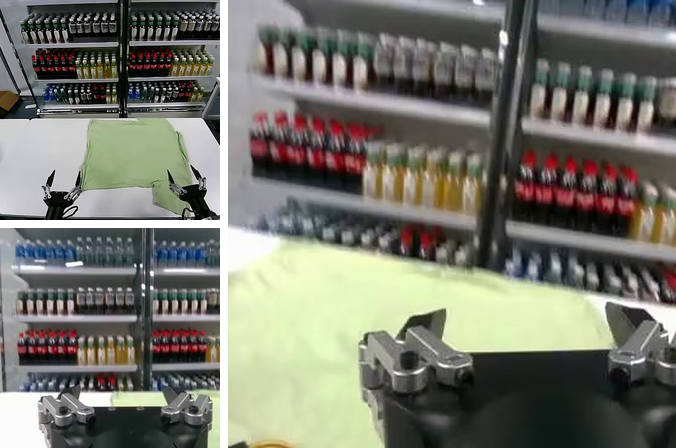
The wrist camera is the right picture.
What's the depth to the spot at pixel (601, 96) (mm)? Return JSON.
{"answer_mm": 1033}
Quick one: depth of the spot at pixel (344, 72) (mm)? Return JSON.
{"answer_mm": 1181}
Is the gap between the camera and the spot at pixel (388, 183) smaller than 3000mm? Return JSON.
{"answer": true}
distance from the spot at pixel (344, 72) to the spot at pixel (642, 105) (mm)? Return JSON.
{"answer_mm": 840}
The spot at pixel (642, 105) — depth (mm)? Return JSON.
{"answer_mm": 1036}
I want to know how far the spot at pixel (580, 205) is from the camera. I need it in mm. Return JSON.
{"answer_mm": 1082}
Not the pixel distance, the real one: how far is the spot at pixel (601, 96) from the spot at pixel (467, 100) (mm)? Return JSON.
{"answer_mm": 388}
